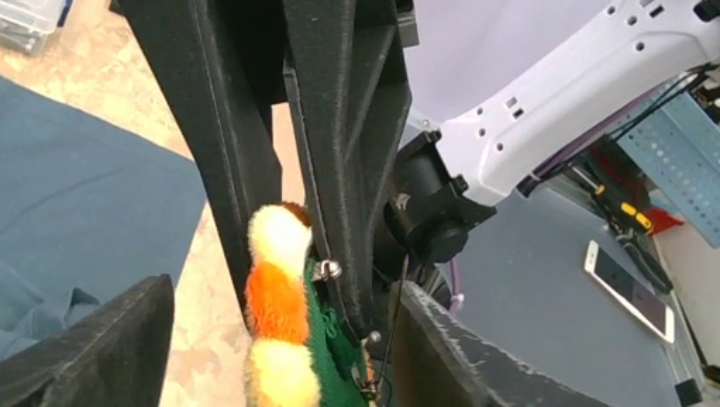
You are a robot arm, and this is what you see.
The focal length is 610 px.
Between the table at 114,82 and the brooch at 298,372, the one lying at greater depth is the table.
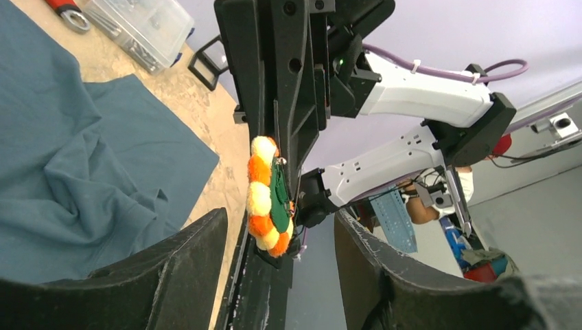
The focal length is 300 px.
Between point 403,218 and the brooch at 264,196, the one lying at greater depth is point 403,218.
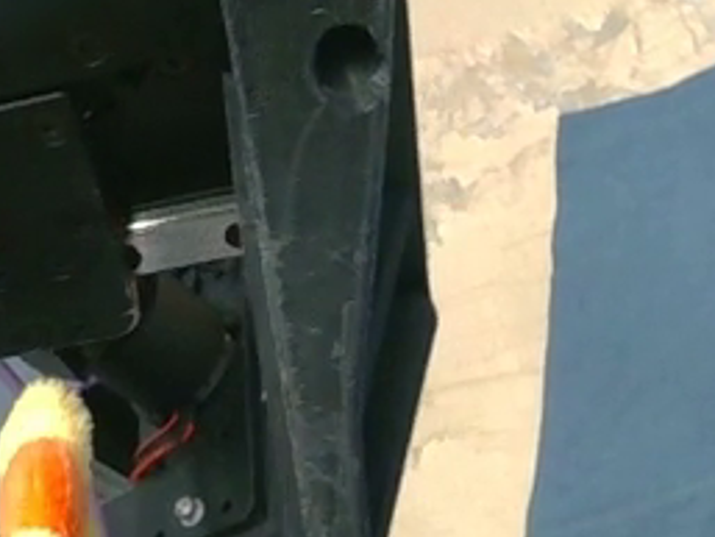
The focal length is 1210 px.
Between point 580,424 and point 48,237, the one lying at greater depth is point 580,424.
